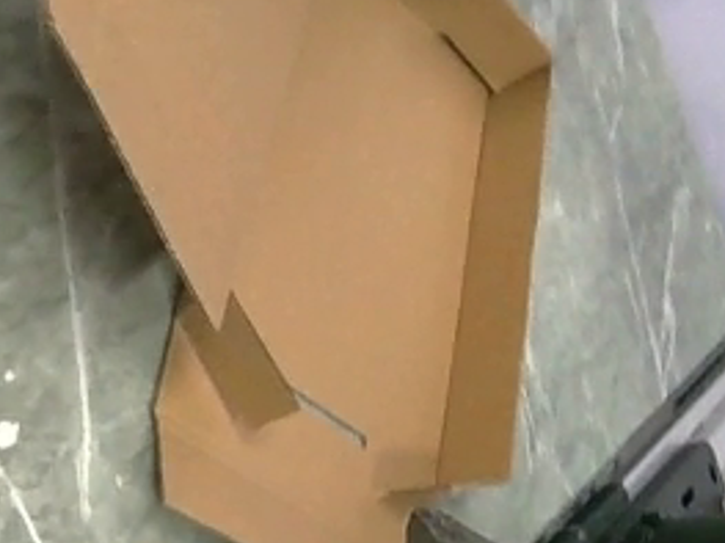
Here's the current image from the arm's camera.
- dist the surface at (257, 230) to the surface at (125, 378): 78 mm.
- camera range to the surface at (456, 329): 431 mm.
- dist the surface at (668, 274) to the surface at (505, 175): 182 mm.
